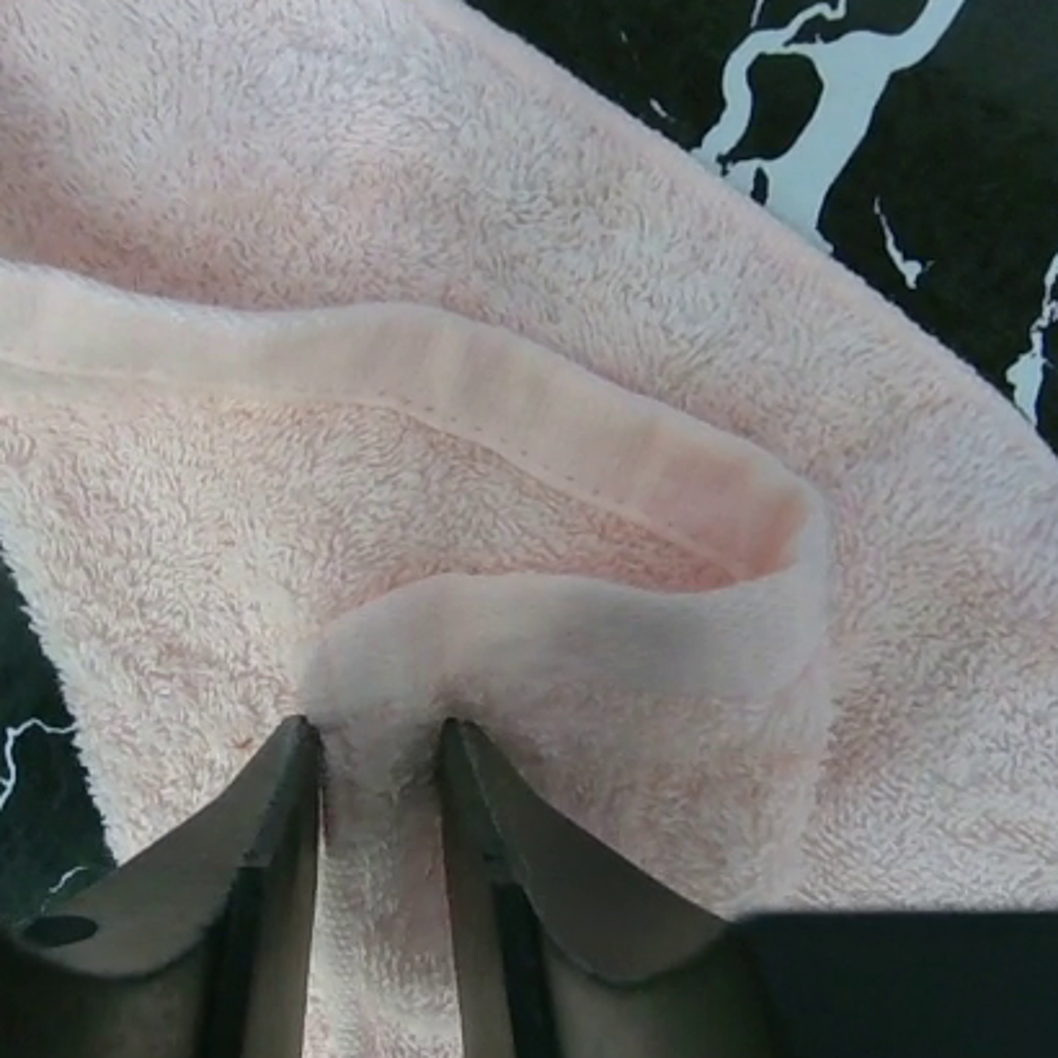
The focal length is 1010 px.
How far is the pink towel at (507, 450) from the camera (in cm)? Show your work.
Real size ≈ 12.9 cm
Opposite edges: (47, 651), (867, 293)
Apparent size = √((867 − 47)² + (651 − 293)²) = 895 px
Depth = focal length × real size ÷ apparent size = 1010 × 12.9 ÷ 895 = 14.6 cm
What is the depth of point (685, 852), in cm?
13.9
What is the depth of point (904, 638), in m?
0.130
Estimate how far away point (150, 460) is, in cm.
14.9
